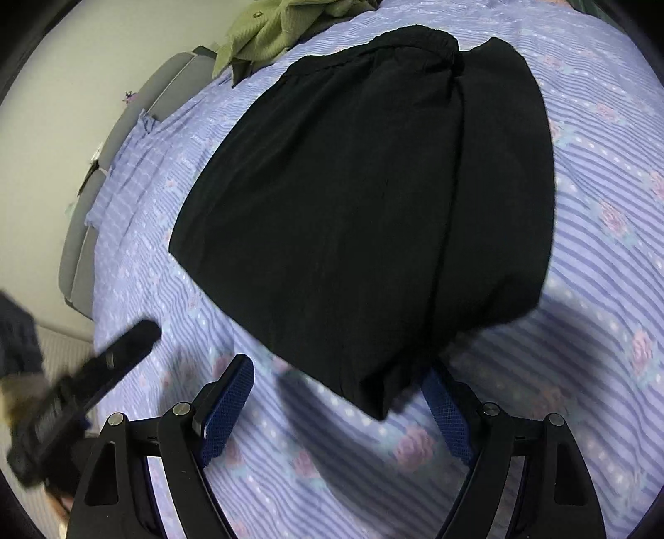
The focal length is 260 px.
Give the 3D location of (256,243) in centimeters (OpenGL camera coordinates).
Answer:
(-4.8, 2.5, -14.8)

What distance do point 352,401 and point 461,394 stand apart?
1.74 inches

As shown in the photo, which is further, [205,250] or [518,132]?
[205,250]

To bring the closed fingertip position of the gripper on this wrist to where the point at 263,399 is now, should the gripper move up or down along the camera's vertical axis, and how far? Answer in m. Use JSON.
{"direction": "down", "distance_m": 0.025}

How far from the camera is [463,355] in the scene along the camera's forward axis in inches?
3.43

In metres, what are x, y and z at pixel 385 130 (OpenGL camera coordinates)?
(0.027, 0.082, -0.117)

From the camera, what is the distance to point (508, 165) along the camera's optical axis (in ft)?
0.274

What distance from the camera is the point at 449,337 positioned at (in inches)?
3.57

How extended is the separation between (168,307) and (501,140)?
0.973 feet

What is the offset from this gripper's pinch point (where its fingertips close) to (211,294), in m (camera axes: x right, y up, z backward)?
(-0.088, 0.029, -0.035)

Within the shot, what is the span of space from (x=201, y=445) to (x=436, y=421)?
0.266ft

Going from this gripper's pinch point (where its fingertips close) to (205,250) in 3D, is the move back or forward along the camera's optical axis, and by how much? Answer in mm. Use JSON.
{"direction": "forward", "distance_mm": 49}

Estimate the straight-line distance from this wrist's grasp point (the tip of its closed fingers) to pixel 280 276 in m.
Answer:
0.050

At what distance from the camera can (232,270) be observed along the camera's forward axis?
15.4 cm

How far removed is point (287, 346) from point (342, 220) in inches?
2.58

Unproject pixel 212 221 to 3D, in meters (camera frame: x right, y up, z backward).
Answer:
(-0.097, 0.049, -0.180)

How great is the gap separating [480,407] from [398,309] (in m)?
0.047

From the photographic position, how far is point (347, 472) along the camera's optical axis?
0.090 metres

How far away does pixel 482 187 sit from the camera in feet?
0.288

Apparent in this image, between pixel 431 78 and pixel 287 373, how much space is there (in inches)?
7.48

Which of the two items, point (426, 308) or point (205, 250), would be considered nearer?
point (426, 308)

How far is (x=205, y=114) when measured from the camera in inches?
24.40

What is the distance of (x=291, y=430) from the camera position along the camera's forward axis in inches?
4.33

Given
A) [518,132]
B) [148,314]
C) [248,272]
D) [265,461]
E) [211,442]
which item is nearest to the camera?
[211,442]

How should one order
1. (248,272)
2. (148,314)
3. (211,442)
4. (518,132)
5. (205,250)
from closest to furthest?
1. (211,442)
2. (518,132)
3. (248,272)
4. (205,250)
5. (148,314)

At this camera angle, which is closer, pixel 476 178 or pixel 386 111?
pixel 476 178

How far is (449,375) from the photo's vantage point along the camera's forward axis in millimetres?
84
